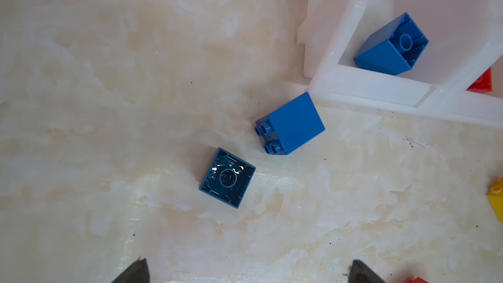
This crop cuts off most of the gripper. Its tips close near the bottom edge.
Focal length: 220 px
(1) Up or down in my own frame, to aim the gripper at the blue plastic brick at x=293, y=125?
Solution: Up
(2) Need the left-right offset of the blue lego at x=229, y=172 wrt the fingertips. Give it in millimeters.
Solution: Left: 12 millimeters
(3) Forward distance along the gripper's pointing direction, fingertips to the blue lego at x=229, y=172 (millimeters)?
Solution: About 77 millimeters
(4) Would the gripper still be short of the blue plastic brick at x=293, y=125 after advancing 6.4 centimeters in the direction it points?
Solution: Yes
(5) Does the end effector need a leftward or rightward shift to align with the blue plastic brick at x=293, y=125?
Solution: Right
